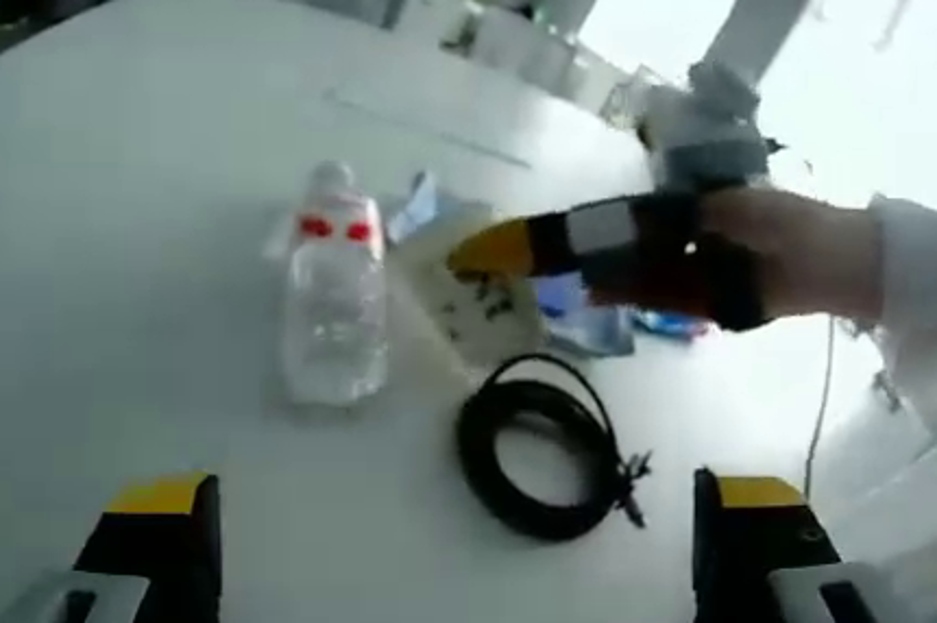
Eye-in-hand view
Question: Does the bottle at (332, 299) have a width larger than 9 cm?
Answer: No

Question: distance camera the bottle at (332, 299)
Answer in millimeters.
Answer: 225 mm

